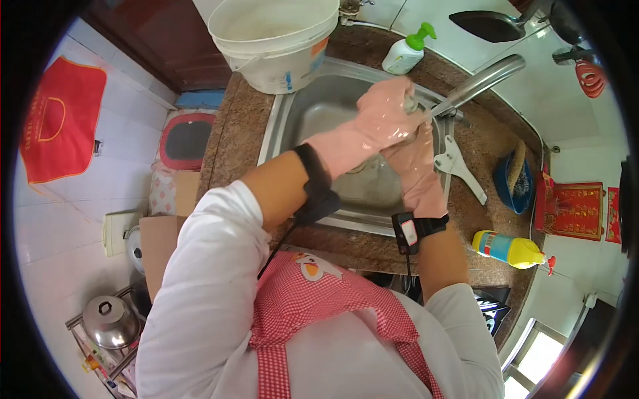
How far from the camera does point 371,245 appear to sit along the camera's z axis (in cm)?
43.4

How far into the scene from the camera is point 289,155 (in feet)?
0.750

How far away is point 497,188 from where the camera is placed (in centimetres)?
46.5

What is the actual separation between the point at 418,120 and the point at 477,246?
0.406 meters

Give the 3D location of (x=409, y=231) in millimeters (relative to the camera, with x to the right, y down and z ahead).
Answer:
(132, 36, 298)

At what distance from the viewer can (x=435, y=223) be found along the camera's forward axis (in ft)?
0.968

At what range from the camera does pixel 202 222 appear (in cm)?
16.8

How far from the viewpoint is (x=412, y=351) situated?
162 mm

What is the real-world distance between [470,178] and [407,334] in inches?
17.76

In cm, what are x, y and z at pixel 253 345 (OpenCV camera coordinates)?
(-5.5, 10.6, 12.4)

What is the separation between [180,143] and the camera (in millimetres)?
1102

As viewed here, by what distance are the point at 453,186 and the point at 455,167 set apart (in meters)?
0.049

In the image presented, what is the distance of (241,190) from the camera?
7.88 inches

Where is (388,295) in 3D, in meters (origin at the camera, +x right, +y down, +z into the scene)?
(0.091, 0.126, 0.263)

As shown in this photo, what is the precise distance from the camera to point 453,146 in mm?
429

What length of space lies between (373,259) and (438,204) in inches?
8.03

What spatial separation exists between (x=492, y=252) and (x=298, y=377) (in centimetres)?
50.4
